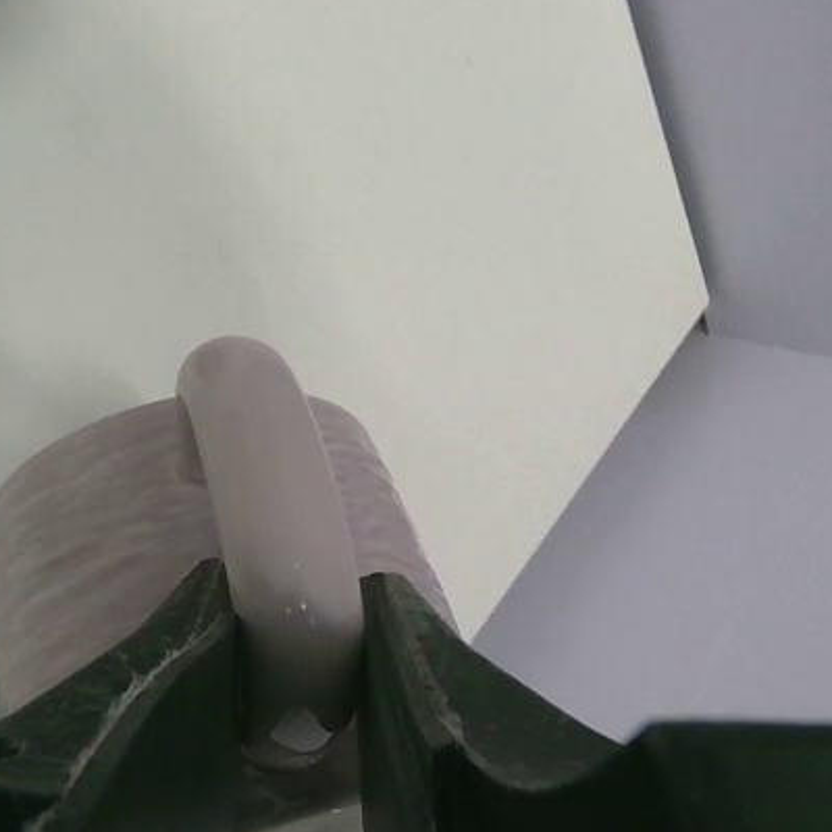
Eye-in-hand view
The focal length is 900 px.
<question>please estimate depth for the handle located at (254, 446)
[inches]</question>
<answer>Looks like 4.9 in.</answer>
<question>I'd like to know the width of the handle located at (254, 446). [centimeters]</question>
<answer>Just about 1.7 cm.</answer>
